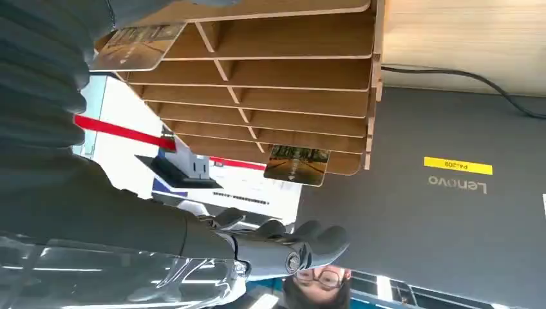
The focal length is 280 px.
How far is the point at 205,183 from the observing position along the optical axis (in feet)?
4.972

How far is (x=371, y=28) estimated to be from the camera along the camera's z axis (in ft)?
0.501

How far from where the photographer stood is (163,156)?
146.0cm

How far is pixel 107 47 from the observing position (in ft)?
0.575

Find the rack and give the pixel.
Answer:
(290, 71)
